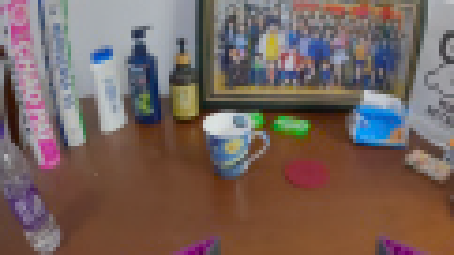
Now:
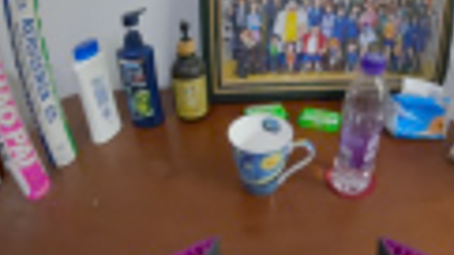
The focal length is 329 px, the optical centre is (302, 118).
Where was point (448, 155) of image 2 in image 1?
[403, 160]
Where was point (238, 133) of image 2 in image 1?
[212, 123]
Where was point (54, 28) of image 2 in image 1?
[76, 34]
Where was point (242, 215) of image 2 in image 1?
[209, 191]
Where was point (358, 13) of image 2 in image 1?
[331, 35]
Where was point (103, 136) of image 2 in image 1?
[110, 127]
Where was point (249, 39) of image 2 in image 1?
[237, 56]
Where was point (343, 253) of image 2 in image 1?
[285, 226]
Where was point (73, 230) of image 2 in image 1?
[74, 192]
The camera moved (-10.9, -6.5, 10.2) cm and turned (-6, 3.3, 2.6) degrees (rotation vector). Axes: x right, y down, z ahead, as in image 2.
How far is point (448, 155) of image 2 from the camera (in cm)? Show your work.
Match in image 1: (403, 160)
Lens distortion: too large to triangulate
Estimated depth: about 62.6 cm
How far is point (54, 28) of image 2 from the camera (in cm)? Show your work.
Match in image 1: (76, 34)
Lens distortion: too large to triangulate
Estimated depth: about 60.2 cm
